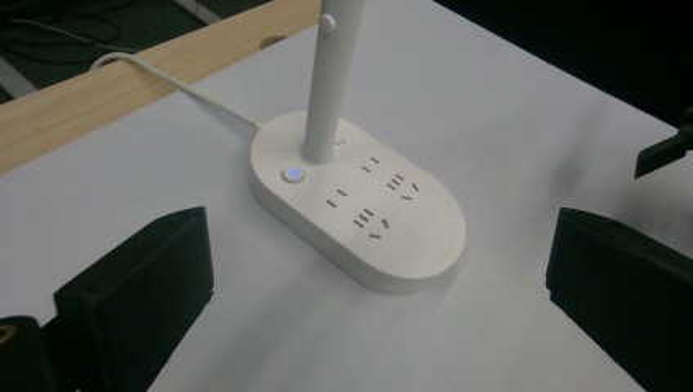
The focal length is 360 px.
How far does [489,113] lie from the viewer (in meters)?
0.397

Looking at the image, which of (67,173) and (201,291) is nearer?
(201,291)

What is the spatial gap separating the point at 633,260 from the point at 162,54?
44.0 centimetres

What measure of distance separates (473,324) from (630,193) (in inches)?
9.84

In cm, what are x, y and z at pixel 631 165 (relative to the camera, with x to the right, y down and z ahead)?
(31.6, -3.4, 39.0)

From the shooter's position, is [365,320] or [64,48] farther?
[64,48]

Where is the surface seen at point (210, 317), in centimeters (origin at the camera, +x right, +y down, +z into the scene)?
(-8.6, 7.7, 22.3)

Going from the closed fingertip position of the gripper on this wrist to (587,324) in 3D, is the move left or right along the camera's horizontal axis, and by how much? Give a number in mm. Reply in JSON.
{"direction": "right", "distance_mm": 43}

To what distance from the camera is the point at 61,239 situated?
9.24 inches

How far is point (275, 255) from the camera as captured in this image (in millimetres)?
255

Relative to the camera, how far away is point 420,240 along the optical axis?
0.813 feet

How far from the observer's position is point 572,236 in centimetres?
8.0

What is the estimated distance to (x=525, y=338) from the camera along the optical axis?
0.833 feet

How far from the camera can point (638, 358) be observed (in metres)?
0.067

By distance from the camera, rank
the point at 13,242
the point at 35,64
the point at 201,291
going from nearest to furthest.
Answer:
the point at 201,291 → the point at 13,242 → the point at 35,64

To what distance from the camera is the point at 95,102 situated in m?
0.332

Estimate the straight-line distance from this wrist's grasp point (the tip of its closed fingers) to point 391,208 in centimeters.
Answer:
14.7

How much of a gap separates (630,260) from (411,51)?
41.7cm

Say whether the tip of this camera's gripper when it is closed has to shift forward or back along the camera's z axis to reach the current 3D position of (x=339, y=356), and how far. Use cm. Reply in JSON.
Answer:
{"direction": "forward", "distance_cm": 11.1}

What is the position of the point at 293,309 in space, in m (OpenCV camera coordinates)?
(-0.035, 0.075, 0.235)

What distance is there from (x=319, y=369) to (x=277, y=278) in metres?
0.065

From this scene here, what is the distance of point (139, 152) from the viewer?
28.4cm

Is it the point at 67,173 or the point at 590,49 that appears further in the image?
the point at 590,49

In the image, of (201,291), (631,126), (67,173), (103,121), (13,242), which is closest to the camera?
(201,291)

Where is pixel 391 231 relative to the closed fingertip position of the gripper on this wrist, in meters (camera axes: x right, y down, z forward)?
(0.022, 0.017, 0.135)

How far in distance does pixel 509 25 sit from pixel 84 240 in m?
0.637
